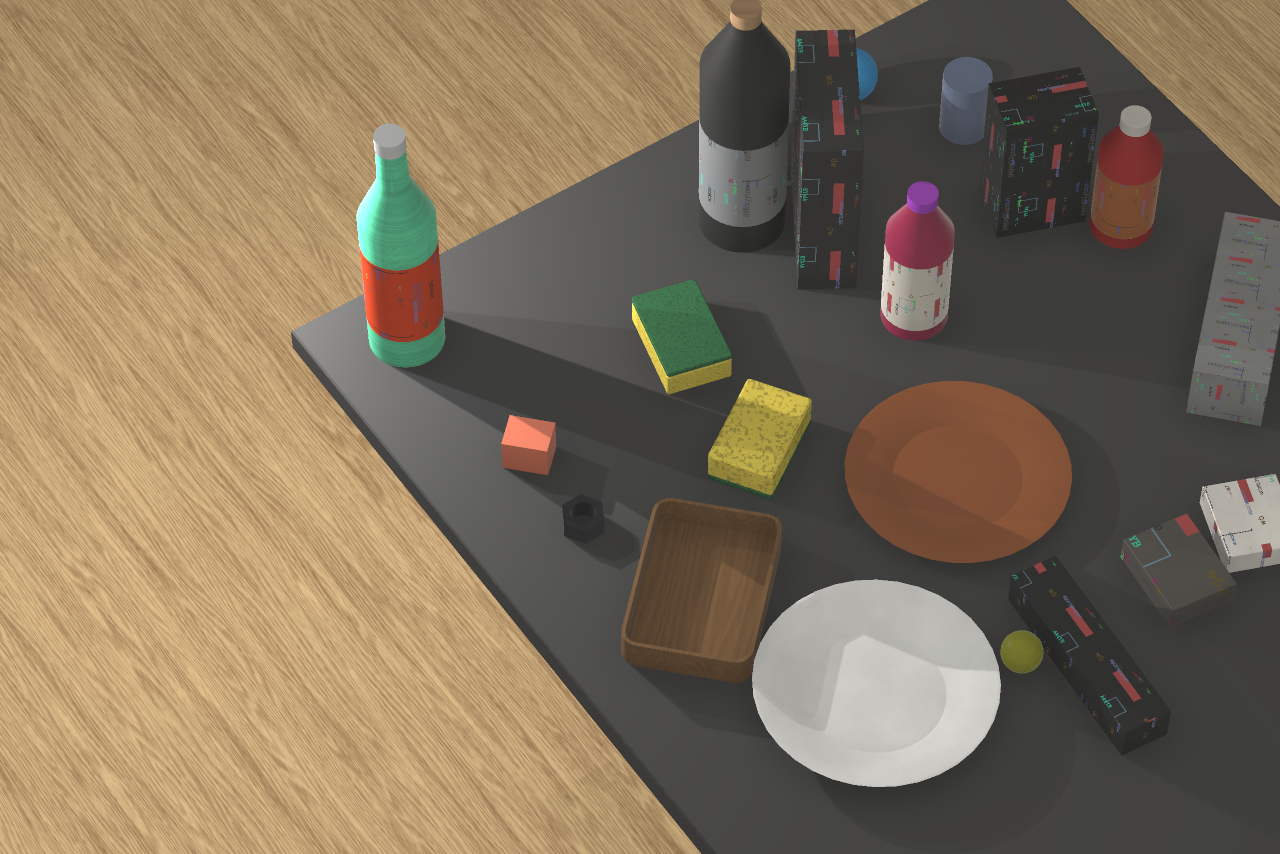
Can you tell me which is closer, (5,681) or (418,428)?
(418,428)

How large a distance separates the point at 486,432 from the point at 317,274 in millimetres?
1073

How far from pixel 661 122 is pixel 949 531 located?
4.508ft

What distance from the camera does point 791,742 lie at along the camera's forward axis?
3581 millimetres

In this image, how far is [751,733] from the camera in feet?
11.84

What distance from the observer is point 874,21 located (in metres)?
5.10

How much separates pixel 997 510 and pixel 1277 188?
130.7 centimetres

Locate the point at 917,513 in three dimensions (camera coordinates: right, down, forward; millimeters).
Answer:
(265, 83, 3754)

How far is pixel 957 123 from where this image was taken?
401.9 cm

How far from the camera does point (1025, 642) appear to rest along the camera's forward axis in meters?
3.62

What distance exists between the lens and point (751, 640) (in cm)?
366.8

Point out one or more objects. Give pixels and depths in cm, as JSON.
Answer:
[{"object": "box", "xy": [1239, 323], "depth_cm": 381.0}]

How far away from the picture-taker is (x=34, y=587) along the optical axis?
456.6 centimetres

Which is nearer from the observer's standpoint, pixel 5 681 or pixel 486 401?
pixel 486 401

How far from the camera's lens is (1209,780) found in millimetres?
3574

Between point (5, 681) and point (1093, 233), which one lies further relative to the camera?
point (5, 681)

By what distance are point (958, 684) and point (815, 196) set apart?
0.51 m

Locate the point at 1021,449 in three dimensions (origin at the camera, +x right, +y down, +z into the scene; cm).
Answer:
(36.9, 2.2, 379.6)
